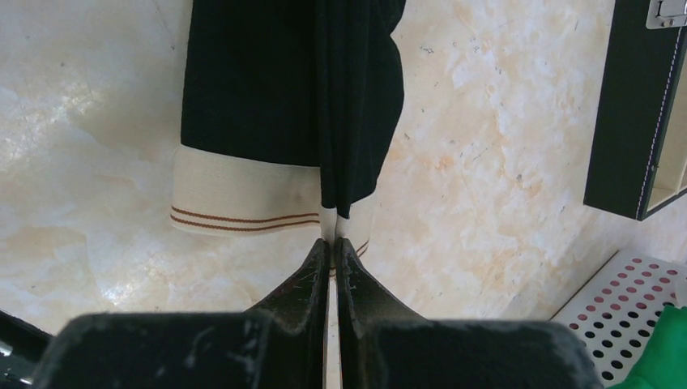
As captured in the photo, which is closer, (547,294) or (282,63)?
(282,63)

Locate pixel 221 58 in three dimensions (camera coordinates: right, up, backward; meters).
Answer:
(-0.054, 0.060, -0.153)

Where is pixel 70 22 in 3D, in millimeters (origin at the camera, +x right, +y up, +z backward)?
(-97, 62, -122)

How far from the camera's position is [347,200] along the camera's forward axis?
0.153 m

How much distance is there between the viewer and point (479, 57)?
8.68 inches

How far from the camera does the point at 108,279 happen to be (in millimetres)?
153

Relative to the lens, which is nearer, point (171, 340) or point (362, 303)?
point (171, 340)

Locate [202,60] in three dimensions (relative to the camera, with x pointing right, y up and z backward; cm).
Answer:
(-6.0, 5.8, -14.7)

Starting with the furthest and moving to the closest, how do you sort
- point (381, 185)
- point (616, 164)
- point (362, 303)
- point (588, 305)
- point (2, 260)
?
point (588, 305) → point (616, 164) → point (381, 185) → point (2, 260) → point (362, 303)

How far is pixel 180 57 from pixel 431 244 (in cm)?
19.1

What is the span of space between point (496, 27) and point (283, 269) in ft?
0.652

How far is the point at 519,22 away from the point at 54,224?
0.279m

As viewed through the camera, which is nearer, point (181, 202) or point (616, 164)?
point (181, 202)

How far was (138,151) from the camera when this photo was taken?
14.4 centimetres

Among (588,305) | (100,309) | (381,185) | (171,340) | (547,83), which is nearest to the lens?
(171,340)

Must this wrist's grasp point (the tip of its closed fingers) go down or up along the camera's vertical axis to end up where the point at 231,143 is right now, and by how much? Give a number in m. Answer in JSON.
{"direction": "up", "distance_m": 0.046}

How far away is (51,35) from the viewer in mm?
121

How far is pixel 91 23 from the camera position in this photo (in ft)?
0.411

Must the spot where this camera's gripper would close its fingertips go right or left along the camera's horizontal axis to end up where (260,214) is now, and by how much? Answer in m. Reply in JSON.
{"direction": "left", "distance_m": 0.039}

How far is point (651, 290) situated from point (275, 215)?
407 mm

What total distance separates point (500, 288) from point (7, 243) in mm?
329

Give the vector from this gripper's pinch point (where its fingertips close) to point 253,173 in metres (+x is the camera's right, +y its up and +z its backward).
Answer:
(-0.040, 0.032, -0.022)

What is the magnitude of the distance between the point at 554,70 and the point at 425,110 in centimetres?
12.7

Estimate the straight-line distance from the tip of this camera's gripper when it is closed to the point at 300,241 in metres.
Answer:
0.051

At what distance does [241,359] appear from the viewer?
0.103 feet

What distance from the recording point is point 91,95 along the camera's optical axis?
0.430ft

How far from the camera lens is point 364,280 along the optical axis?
97mm
